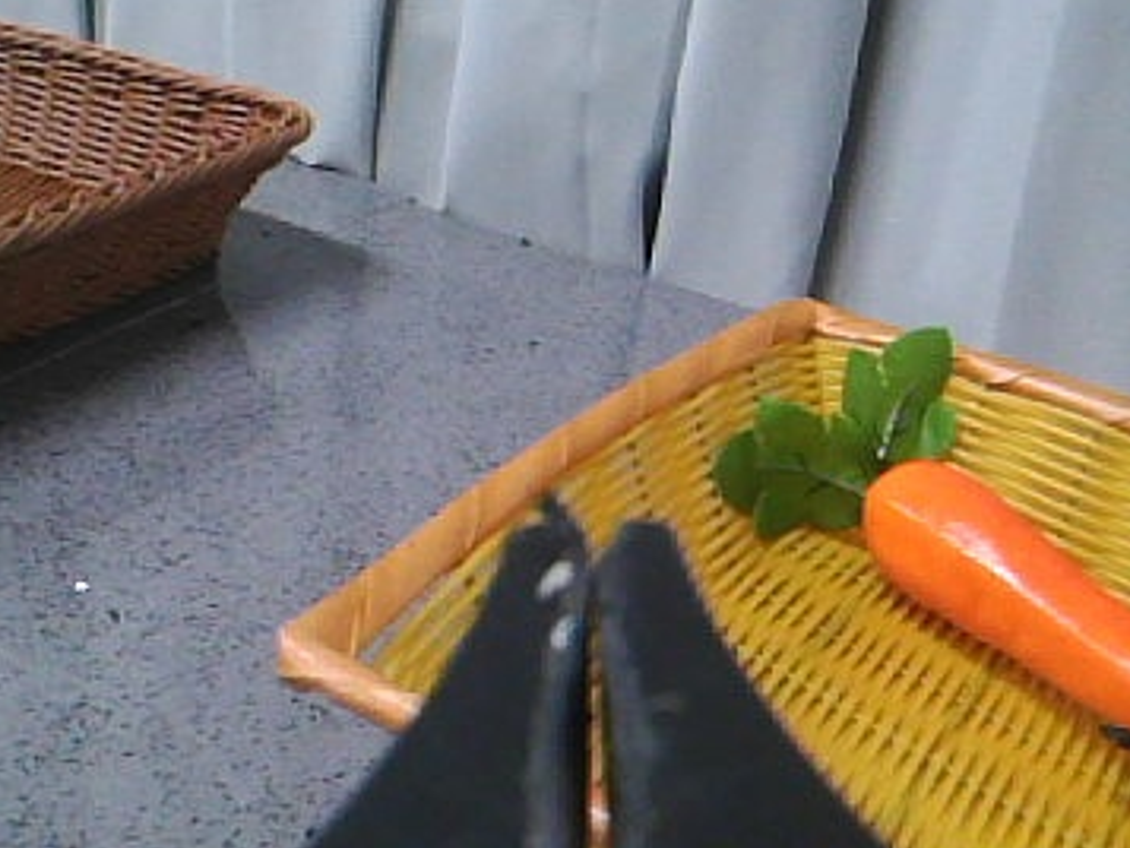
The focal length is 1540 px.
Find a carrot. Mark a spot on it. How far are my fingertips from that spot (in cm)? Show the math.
Where the fingertips would meet: at (597, 631), depth ~ 11.7 cm
Carrot: at (944, 536), depth ~ 46.1 cm
Ahead = object depth - fingertip depth = 46.1 - 11.7 = 34.4 cm
Right of the fingertips ~ 10.5 cm
Down from the fingertips ~ 6.5 cm
Straight-line distance = sqrt(ahead**2 + right**2 + down**2) = sqrt(34.4**2 + 10.5**2 + 6.5**2) = 36.5 cm
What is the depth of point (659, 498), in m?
0.457
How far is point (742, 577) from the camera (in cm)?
48.1
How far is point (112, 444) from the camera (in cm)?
51.7
